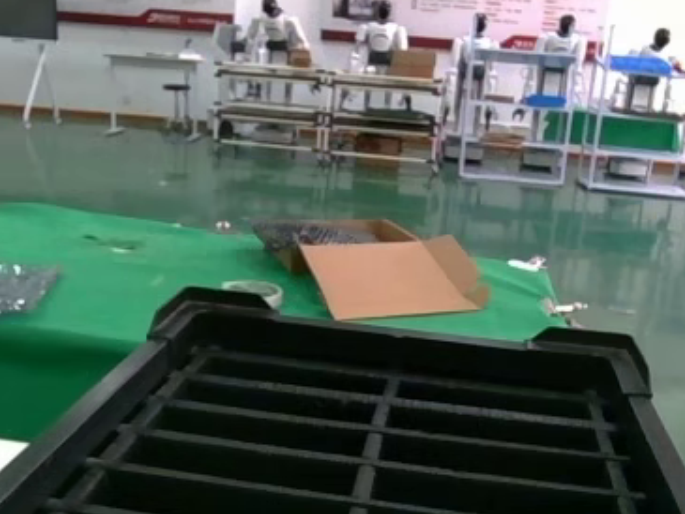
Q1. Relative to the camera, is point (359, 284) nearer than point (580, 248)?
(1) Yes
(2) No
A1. (1)

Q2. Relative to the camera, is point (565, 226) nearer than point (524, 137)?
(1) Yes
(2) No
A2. (1)

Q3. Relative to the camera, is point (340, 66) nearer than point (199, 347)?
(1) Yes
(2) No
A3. (2)

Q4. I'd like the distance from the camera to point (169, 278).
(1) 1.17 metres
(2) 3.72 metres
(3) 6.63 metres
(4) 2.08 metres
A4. (1)

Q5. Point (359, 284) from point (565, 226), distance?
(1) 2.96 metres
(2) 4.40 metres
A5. (2)

